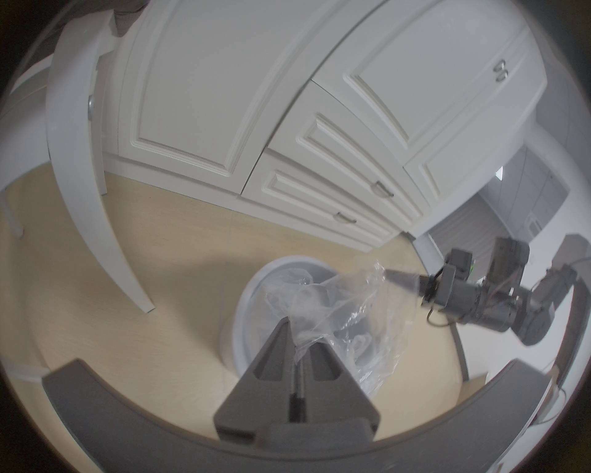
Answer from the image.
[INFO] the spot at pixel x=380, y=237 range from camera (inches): 31.1
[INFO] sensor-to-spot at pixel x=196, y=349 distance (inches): 10.0
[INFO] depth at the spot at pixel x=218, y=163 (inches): 15.0
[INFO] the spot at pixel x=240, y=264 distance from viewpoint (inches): 17.3
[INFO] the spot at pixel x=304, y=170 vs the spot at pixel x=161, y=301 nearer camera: spot at pixel x=161, y=301
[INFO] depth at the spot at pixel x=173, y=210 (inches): 15.7
